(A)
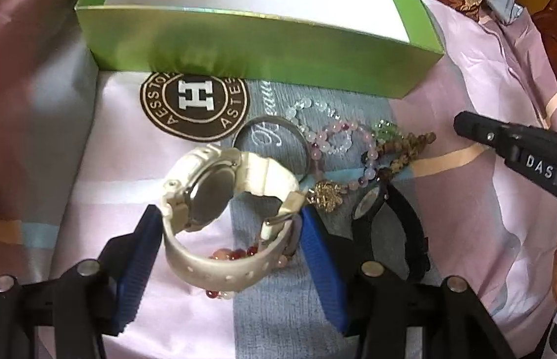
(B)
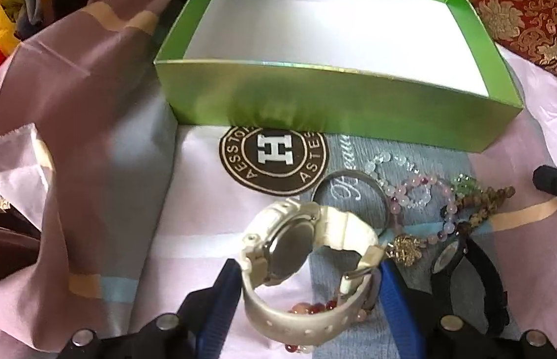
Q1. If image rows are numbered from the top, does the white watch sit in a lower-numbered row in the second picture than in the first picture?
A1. no

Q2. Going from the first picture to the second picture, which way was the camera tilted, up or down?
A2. up

